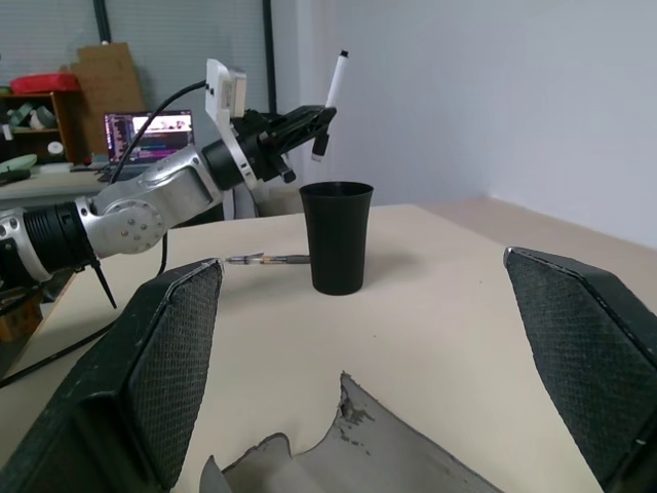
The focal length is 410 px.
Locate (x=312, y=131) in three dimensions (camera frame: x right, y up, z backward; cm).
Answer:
(-1.2, 11.4, -40.6)

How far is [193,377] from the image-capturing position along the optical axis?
0.078 meters

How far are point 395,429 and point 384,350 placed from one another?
0.384 ft

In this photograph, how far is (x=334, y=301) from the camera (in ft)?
1.482

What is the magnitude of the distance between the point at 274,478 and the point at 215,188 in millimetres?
259

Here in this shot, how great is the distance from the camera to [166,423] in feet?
0.218

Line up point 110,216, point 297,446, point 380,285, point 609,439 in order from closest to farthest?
point 609,439 → point 297,446 → point 110,216 → point 380,285

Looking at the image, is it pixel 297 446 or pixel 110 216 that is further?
pixel 110 216

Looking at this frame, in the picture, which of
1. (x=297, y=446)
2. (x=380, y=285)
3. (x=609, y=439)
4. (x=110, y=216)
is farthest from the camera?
(x=380, y=285)

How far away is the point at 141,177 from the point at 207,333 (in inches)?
13.22

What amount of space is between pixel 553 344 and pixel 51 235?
382mm

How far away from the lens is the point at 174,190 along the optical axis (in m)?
0.371

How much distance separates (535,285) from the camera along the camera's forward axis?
88 millimetres

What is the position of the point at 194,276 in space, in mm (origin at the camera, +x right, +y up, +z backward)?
(-27, -7, -84)

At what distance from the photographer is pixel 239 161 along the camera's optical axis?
0.377 metres

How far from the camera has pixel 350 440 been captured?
0.253m

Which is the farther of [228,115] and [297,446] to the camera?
[228,115]

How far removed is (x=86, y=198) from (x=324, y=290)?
10.13 inches

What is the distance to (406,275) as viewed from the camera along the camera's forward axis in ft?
1.679

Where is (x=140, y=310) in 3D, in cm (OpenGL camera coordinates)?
(-3.2, -1.1, -6.9)

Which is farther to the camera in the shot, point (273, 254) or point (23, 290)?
point (273, 254)

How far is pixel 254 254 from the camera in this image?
1.939 ft

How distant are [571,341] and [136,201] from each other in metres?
0.360
